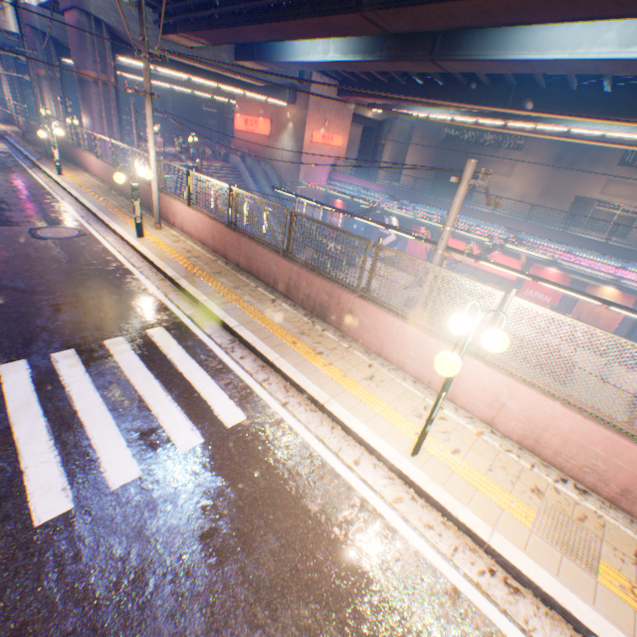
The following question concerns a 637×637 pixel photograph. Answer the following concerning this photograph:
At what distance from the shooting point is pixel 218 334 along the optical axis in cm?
687

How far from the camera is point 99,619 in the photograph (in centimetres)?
281

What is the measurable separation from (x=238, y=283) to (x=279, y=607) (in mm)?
7123

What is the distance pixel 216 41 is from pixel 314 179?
16396 mm

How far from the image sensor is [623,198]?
34438 mm

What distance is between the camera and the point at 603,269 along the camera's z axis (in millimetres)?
20422

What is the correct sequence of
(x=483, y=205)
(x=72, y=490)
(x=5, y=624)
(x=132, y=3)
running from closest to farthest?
(x=5, y=624), (x=72, y=490), (x=132, y=3), (x=483, y=205)

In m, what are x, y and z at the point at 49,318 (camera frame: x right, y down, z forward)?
(-5.43, -0.01, 6.43)

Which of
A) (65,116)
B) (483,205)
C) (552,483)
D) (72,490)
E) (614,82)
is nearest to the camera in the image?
(72,490)

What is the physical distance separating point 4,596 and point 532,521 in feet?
18.7

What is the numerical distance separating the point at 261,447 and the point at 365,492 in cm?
158

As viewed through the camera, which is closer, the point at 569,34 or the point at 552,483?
the point at 552,483

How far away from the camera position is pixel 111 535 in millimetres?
3373

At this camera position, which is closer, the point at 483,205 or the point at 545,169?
the point at 545,169

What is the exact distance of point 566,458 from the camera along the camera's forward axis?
4723 millimetres

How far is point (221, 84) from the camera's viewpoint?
2525 cm

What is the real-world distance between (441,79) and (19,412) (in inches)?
1207

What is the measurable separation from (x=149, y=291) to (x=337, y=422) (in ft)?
19.4

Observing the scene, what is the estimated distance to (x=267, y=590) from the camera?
3.19 meters

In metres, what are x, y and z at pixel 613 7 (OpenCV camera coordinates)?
(7.32, -7.72, 7.90)

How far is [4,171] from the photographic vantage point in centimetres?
1627

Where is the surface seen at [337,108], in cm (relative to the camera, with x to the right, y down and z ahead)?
(195, -2109, 3206)

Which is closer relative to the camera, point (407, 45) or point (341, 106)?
point (407, 45)
